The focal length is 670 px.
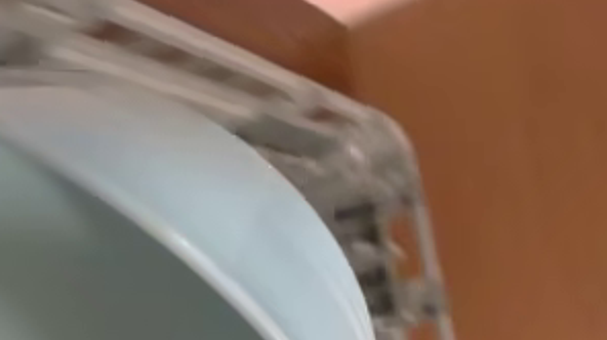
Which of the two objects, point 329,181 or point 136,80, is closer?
point 136,80

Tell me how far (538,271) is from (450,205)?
0.114 m

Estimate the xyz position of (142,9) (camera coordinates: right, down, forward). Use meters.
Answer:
(-0.076, -0.076, 0.335)

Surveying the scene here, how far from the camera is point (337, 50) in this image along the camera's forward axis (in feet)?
2.489

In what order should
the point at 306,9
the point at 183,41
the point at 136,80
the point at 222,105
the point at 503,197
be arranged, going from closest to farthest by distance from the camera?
the point at 183,41, the point at 136,80, the point at 222,105, the point at 503,197, the point at 306,9

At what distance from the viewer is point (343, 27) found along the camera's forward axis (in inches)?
30.93

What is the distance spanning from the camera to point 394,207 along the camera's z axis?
0.566 metres

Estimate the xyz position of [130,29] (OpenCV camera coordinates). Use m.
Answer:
(-0.083, -0.067, 0.338)

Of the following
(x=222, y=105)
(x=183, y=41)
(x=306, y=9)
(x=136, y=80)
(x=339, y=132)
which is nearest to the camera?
(x=183, y=41)

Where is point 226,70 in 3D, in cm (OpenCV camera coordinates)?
(-4.3, -5.6, 39.7)

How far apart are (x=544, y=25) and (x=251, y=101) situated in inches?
14.13

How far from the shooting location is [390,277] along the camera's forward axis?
0.548 m

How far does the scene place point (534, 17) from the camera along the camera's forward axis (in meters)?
0.662

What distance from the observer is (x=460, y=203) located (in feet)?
2.218

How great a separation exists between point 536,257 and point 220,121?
0.347m

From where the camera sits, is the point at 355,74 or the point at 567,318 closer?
the point at 567,318

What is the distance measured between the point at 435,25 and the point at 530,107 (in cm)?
14.3

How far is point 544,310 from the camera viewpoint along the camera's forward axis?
611 mm

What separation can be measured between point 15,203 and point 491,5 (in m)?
0.639

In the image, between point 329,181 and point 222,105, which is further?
point 329,181

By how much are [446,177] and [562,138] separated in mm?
124

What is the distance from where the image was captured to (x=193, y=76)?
1.293 feet

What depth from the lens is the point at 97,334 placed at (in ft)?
0.463
